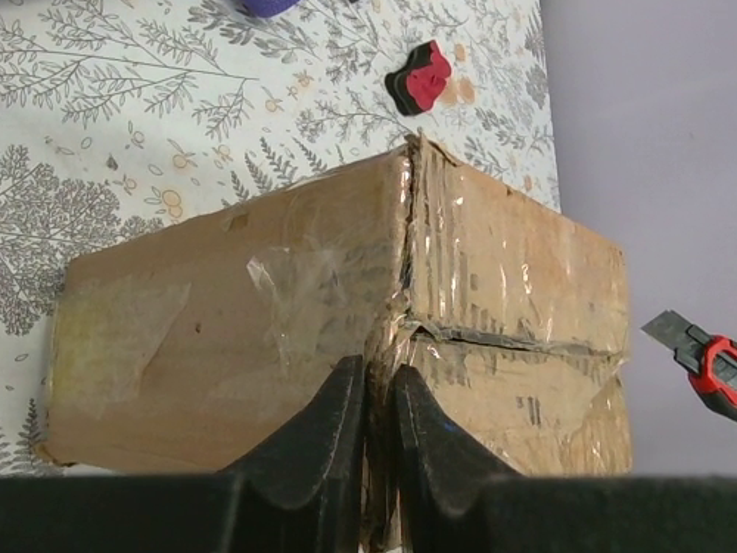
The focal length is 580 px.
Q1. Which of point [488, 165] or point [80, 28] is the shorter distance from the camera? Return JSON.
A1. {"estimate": "point [80, 28]"}

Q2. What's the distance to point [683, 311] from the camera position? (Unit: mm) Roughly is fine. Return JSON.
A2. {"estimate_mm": 688}

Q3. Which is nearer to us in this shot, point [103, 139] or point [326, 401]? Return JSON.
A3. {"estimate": "point [326, 401]"}

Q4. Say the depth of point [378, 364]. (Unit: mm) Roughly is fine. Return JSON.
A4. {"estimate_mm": 137}

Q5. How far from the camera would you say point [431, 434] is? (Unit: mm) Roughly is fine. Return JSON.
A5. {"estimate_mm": 94}

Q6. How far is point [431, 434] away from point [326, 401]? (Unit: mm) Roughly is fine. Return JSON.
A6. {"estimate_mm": 26}

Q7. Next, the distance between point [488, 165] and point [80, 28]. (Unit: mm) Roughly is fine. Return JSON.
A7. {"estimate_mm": 414}

